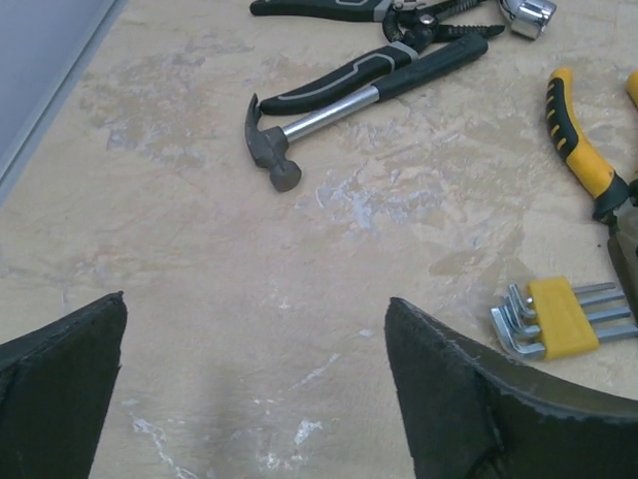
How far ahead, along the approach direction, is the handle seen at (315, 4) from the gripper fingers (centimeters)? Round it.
Around 26 centimeters forward.
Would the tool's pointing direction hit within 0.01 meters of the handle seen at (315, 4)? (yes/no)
no
